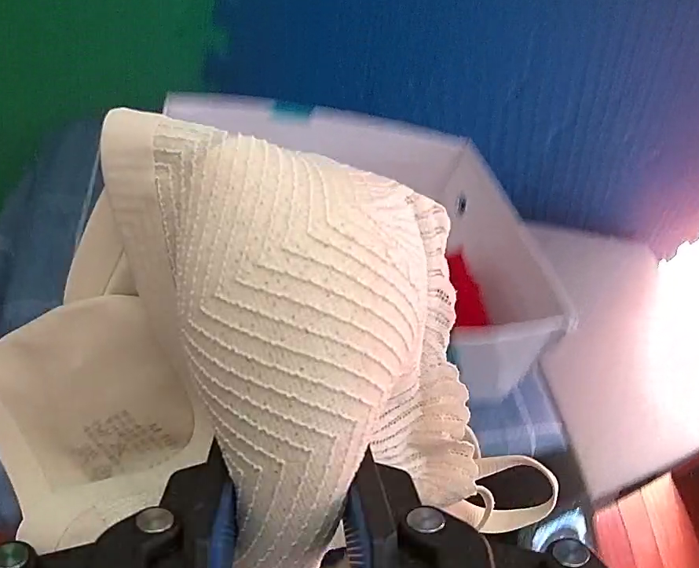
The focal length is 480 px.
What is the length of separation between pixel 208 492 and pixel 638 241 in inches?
38.55

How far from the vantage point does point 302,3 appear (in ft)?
1.509

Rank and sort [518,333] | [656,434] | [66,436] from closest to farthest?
[66,436] < [518,333] < [656,434]

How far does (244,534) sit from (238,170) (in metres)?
0.076

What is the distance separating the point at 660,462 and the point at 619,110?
481 mm

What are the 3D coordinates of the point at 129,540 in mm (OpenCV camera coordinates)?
(-35, 42, 65)

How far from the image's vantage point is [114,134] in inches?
3.79

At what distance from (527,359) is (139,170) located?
0.337 metres

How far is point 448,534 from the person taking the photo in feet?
0.238

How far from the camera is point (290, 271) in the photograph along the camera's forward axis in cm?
8.5

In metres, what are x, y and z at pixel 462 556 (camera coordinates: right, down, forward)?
(0.019, 0.043, 0.067)

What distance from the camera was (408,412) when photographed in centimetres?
13.1

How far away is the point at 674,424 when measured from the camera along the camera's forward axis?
53.6 centimetres

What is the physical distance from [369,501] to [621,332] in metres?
0.662

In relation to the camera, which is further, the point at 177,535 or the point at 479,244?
the point at 479,244

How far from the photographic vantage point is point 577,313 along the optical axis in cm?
60.4

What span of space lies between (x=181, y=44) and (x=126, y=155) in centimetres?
47.5

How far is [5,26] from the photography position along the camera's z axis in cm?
38.3

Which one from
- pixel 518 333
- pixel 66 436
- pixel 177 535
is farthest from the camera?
pixel 518 333

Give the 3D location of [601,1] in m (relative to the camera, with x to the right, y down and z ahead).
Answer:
(0.324, -0.346, 0.465)

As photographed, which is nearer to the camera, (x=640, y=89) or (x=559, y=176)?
(x=640, y=89)

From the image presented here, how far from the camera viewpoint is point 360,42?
50.5cm

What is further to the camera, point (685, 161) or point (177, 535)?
point (685, 161)
